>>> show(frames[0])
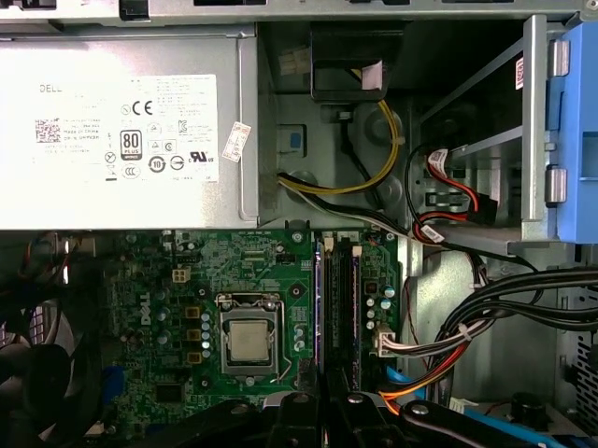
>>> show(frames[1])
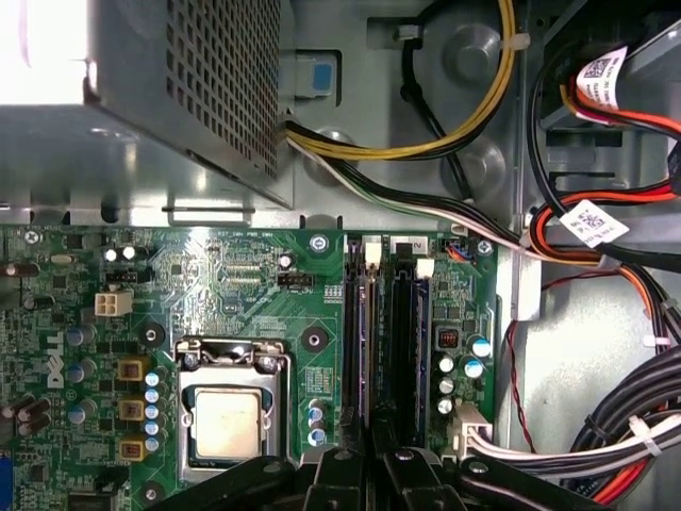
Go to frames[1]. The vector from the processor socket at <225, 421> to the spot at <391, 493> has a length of 11.4cm.
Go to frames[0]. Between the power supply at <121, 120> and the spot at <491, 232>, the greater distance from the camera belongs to the spot at <491, 232>.
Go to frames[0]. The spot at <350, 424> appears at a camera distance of 9.6cm.
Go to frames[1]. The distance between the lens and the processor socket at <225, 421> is 18.7cm.
